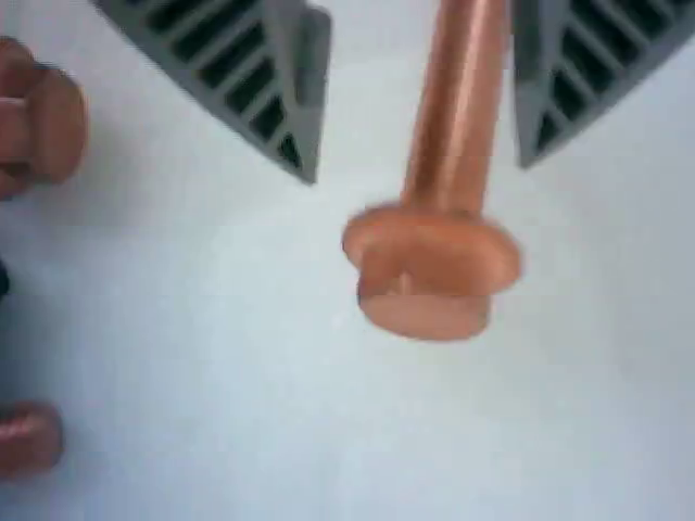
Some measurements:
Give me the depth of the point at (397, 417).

16.4 centimetres

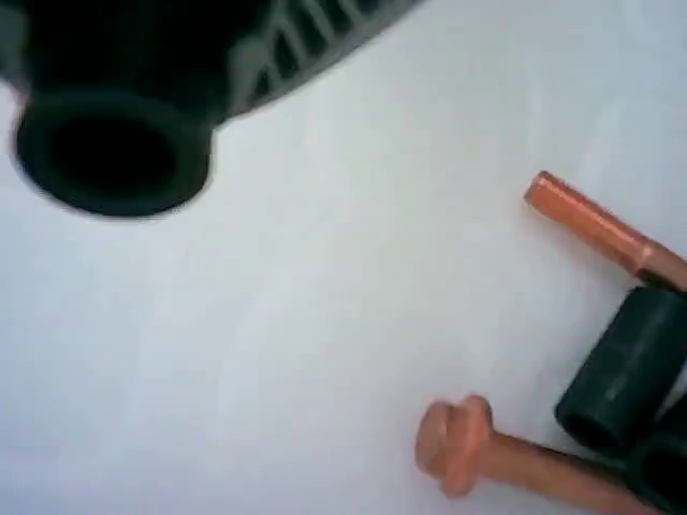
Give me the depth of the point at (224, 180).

23.3 centimetres

